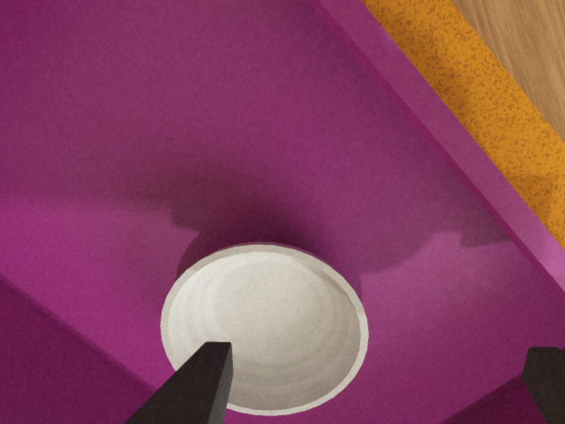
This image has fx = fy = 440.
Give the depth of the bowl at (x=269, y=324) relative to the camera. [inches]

7.7 inches.

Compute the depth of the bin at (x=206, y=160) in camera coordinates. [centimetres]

17.4 centimetres.

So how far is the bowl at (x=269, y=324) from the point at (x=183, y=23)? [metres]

0.127 metres.

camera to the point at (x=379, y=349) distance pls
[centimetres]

20.3 centimetres.

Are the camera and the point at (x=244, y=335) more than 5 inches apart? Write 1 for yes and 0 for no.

1

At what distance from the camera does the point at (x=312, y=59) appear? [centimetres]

15.7 centimetres.

